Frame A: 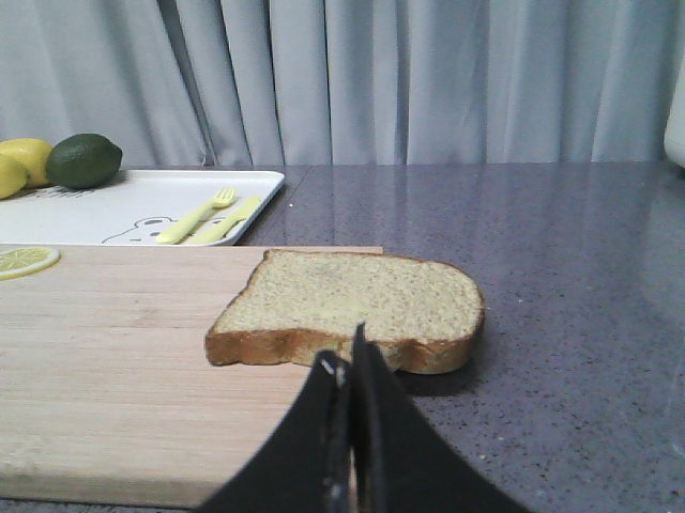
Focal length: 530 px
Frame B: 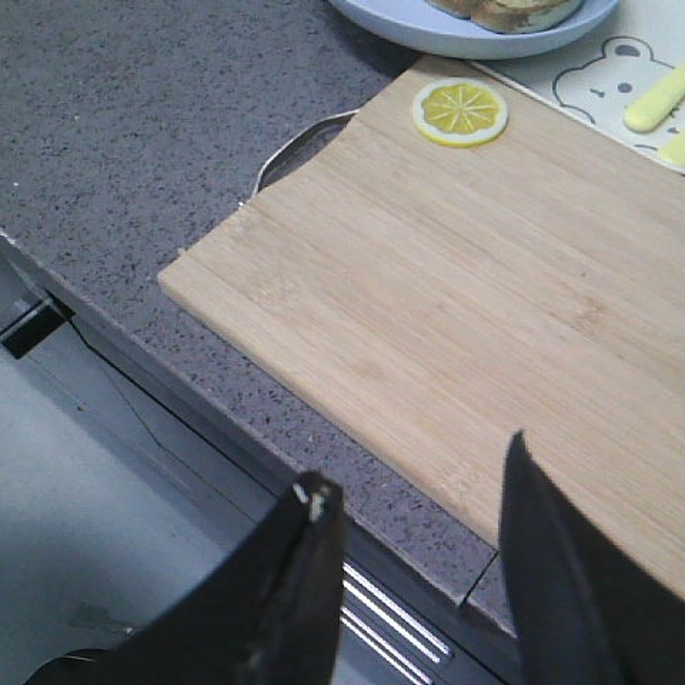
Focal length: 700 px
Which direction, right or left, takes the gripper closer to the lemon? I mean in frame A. left
